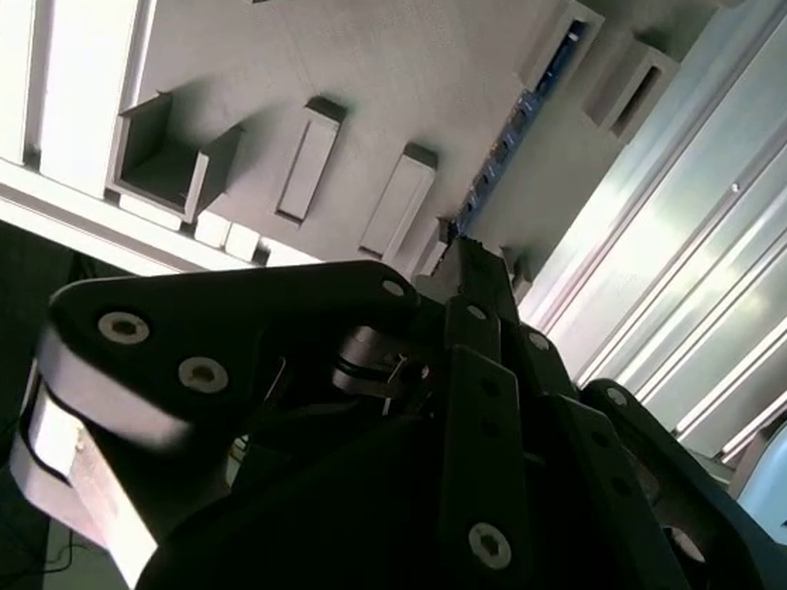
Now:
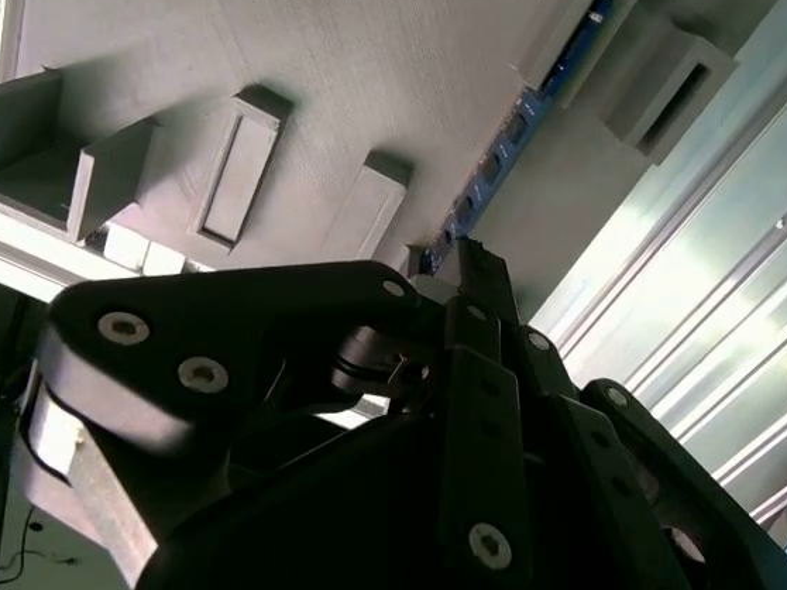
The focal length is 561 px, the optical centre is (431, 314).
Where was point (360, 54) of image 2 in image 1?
[398, 70]
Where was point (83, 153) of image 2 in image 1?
[201, 153]
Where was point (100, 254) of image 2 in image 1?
[191, 236]
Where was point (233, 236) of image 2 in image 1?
[301, 215]
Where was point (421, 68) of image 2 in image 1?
[444, 78]
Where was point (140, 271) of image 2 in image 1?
[220, 250]
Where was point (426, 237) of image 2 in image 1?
[452, 210]
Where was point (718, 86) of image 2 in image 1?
[667, 84]
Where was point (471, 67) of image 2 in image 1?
[483, 75]
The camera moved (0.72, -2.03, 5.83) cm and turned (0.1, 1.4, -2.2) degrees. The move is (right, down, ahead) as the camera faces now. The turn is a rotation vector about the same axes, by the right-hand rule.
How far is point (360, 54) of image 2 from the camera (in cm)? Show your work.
In image 1: (398, 70)
Lens distortion: small
Without the rotation = (398, 70) rotated by (-0.1, -1.4, 2.2) degrees = (394, 69)
Shift in x = 394 - 360 = 34 px
Pixels from centre = 394 - 431 = -37 px
Depth = (focal length * move right - pixels from centre * move ahead) / shift = (561 * 0.72 - (-37) * 5.83) / 34 = (403.92 - (-215.71)) / 34 = 619.63 / 34 = 18.2 cm
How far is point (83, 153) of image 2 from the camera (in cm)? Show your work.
In image 1: (201, 153)
Lens distortion: small
Without the rotation = (201, 153) rotated by (-0.1, -1.4, 2.2) degrees = (191, 143)
Shift in x = 191 - 83 = 108 px
Pixels from centre = 191 - 431 = -240 px
Depth = (focal length * move right - pixels from centre * move ahead) / shift = (561 * 0.72 - (-240) * 5.83) / 108 = (403.92 - (-1399.2)) / 108 = 1803.12 / 108 = 16.7 cm
